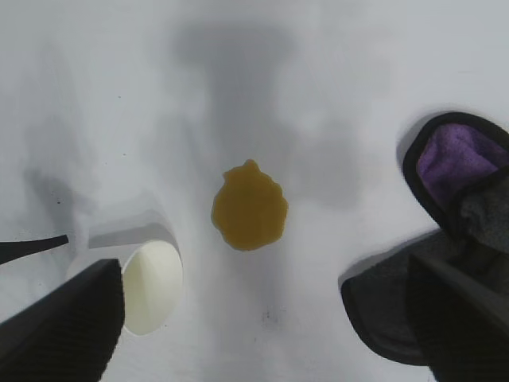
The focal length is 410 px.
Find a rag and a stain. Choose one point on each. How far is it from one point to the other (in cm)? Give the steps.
Rag: pixel (380, 297), depth: about 26.3 cm
Stain: pixel (249, 207), depth: about 31.6 cm
Gap in the image plane: about 10.1 cm
Depth gap = 31.6 - 26.3 = 5.3 cm
Total distance = sqrt(gap in the image plane^2 + depth gap^2) = sqrt(10.1^2 + 5.3^2) = 11.4 cm
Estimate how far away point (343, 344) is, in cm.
28.8
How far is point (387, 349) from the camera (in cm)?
26.5
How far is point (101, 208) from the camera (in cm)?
38.1
